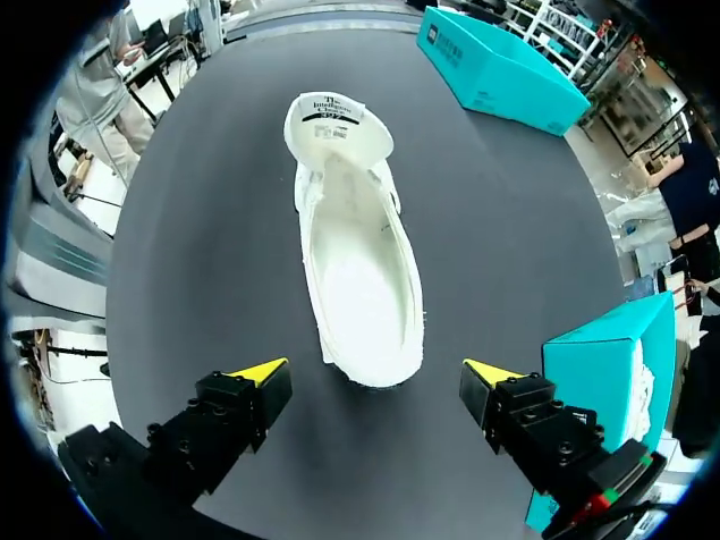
**Question:** Depth to the spot at (289, 275), please.
A) 9.7 inches
B) 5.4 inches
C) 17.4 inches
D) 31.4 inches
**Answer:** A

**Question:** The spot at (335, 103) and the spot at (212, 359): which one is nearer to the camera?
A) the spot at (212, 359)
B) the spot at (335, 103)
**Answer:** B

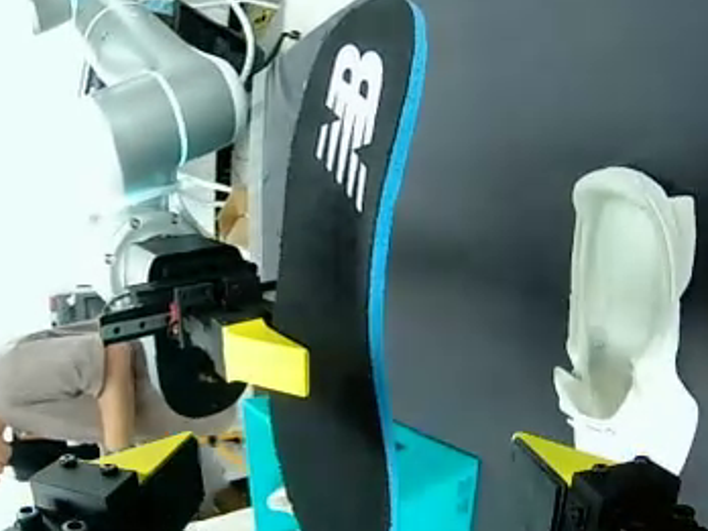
**Question:** Depth to the spot at (64, 428), please.
A) 29.1 inches
B) 19.4 inches
**Answer:** A

**Question:** The spot at (593, 391) and the spot at (298, 131): which one is nearer to the camera?
A) the spot at (298, 131)
B) the spot at (593, 391)
**Answer:** A

